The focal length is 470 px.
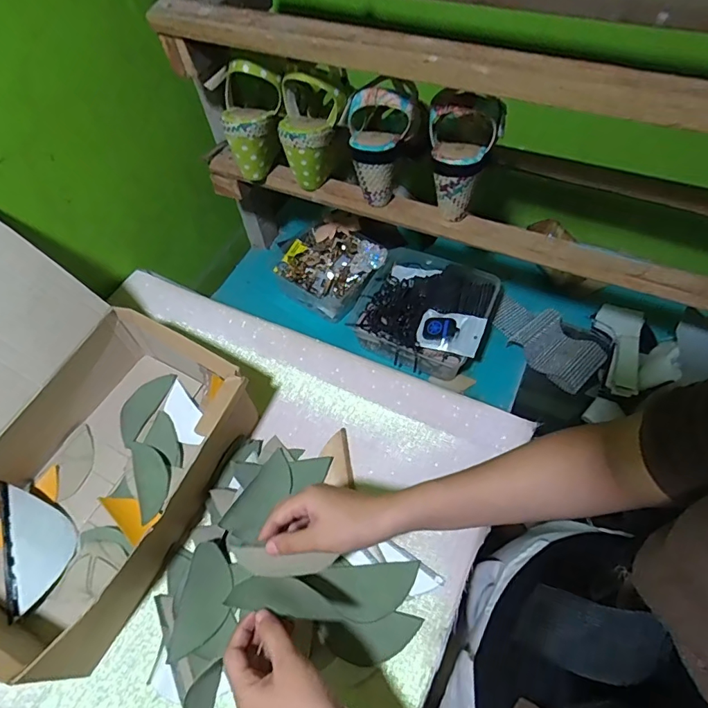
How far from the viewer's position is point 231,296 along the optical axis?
0.864 metres

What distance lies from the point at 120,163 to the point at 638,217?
2.719 ft

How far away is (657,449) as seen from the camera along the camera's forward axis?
1.009 feet

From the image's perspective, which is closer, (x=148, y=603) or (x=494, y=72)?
(x=494, y=72)

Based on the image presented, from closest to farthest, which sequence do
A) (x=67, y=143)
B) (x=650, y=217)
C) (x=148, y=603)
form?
(x=148, y=603) → (x=67, y=143) → (x=650, y=217)

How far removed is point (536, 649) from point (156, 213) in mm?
763

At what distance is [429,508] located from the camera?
393 mm

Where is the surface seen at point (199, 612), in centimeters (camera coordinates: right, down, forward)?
(-15.6, 26.0, 47.1)

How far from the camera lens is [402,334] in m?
0.726

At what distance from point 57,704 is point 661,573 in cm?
54.4

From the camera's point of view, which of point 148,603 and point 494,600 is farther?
point 148,603

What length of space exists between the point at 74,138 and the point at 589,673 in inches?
28.28

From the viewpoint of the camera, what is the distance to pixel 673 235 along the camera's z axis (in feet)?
2.643

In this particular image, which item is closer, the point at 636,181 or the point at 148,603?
the point at 148,603

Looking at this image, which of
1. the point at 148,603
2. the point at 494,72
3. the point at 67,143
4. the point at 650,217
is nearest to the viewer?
the point at 494,72

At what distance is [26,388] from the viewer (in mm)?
503

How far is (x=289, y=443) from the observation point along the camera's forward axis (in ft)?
1.894

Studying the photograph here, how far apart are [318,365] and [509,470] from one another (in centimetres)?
29.8

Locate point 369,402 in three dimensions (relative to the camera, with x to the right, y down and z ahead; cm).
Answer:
(2.0, 6.1, 59.1)

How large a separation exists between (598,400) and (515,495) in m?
0.363

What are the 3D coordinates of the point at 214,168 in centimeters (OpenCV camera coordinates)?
(-20.6, -27.4, 69.3)

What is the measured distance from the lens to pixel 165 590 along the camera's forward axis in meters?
0.496

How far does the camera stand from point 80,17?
51.9cm
